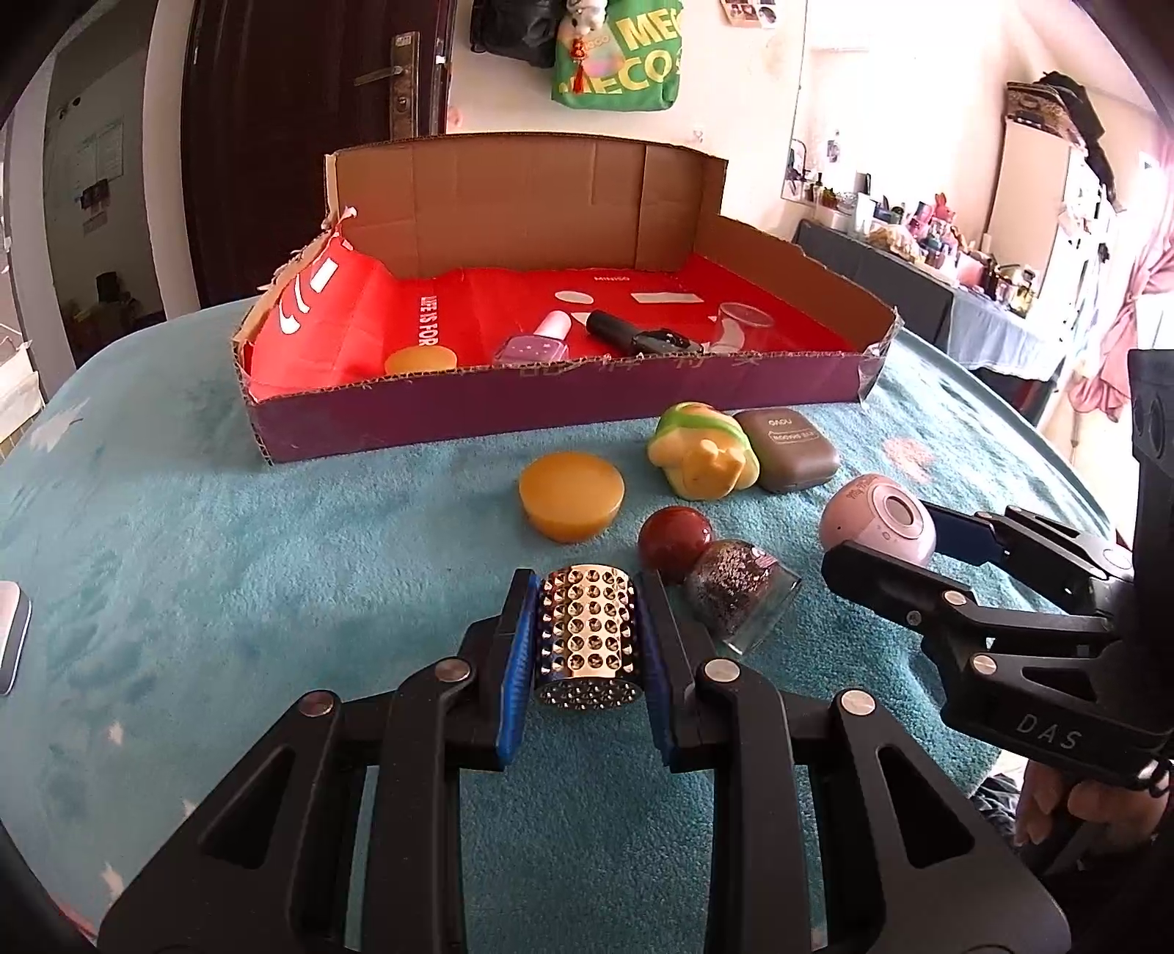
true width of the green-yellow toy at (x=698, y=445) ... 3.6 centimetres.
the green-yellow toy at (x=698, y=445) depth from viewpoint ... 16.2 centimetres.
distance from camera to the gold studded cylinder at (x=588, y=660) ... 9.1 centimetres.
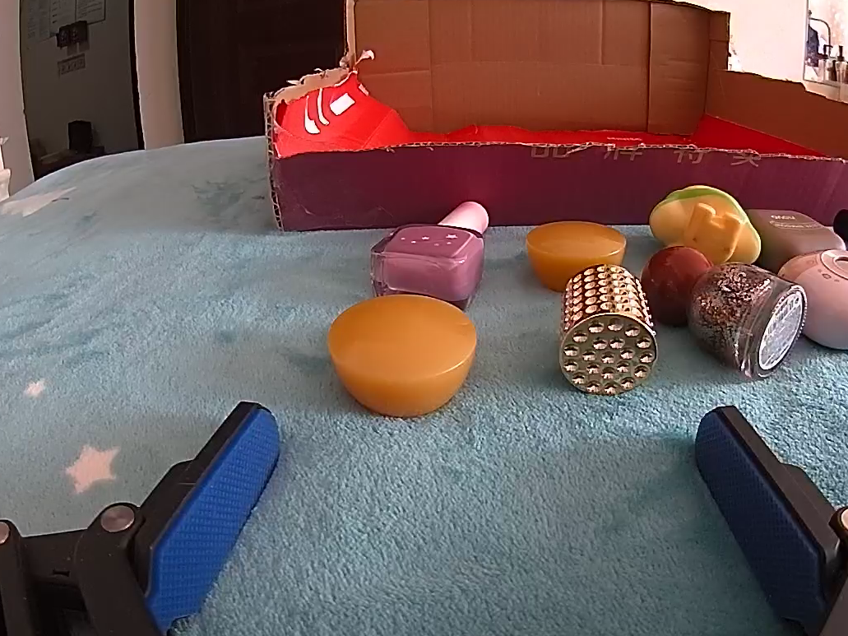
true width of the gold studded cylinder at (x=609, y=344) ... 2.3 centimetres.
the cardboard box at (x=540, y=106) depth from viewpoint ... 46.4 centimetres.
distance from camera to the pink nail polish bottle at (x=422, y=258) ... 16.5 centimetres.
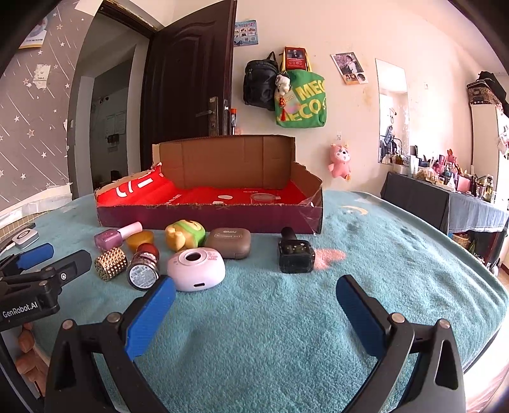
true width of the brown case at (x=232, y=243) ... 4.7 centimetres.
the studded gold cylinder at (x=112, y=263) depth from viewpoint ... 14.7 centimetres.
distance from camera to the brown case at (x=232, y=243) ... 19.7 centimetres.
